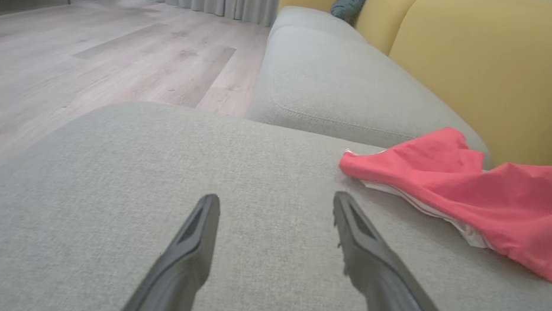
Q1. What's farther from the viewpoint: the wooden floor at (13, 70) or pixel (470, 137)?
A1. The wooden floor at (13, 70).

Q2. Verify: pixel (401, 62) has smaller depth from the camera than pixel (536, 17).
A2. No.

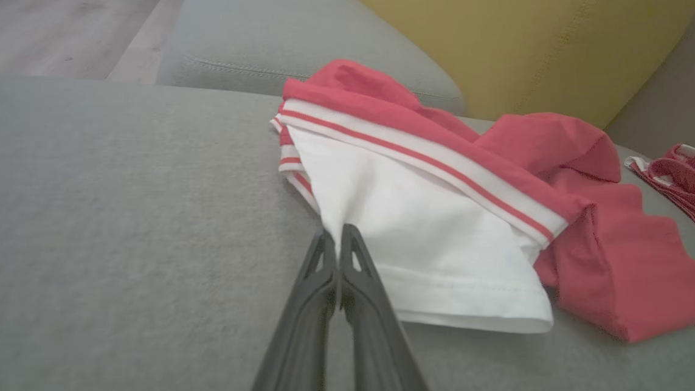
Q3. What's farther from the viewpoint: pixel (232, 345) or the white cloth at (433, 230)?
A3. The white cloth at (433, 230).

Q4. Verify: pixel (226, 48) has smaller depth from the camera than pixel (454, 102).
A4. Yes.

